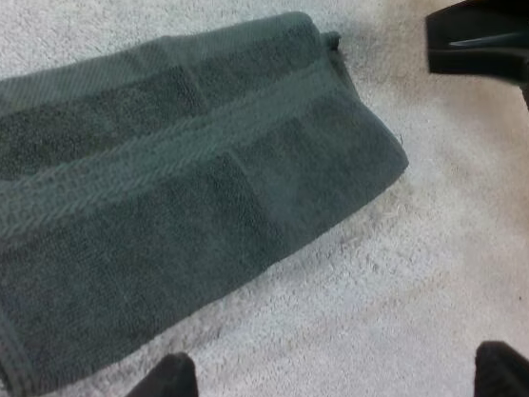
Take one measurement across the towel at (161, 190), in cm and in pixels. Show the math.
Actual size ≈ 13.6 cm
Edge pixels: (86, 60), (222, 296)
Size in pixels = sqrt((222 - 86)^2 + (296 - 60)^2) = 272 px
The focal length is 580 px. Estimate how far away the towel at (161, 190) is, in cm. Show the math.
Depth = focal length * actual size / size in pixels = 580 * 13.6 / 272 = 29.0 cm
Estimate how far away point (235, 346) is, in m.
0.300
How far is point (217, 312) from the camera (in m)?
0.299
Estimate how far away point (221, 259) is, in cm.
30.7
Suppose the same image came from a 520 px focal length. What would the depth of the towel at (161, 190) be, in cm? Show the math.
Depth = focal length * actual size / size in pixels = 520 * 13.6 / 272 = 26.0 cm
